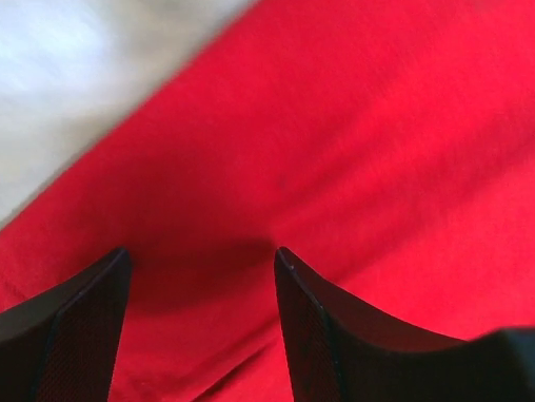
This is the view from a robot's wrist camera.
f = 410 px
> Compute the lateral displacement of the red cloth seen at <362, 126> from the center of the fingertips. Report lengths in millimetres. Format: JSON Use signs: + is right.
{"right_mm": 56}
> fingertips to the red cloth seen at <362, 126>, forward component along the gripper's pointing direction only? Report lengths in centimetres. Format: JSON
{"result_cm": 2.9}
